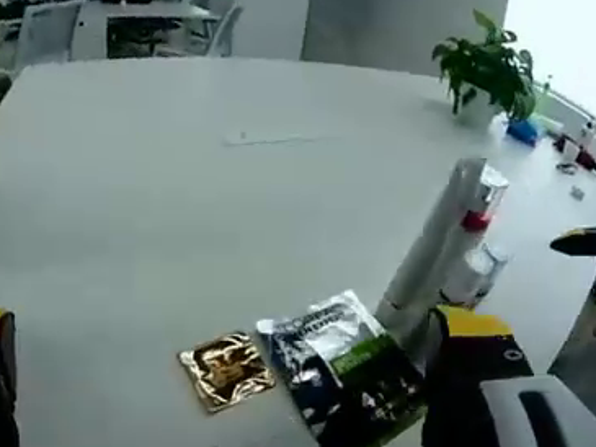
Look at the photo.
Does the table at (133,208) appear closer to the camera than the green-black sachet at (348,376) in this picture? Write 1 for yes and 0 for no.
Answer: 0
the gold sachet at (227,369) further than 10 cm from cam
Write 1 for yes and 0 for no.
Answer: 1
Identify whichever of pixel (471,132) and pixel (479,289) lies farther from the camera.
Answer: That's pixel (471,132).
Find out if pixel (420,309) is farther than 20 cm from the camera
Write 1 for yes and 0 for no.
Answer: 1
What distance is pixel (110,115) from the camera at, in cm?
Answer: I'd estimate 57.3 cm.
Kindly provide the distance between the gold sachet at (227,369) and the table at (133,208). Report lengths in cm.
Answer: That's roughly 23.9 cm.
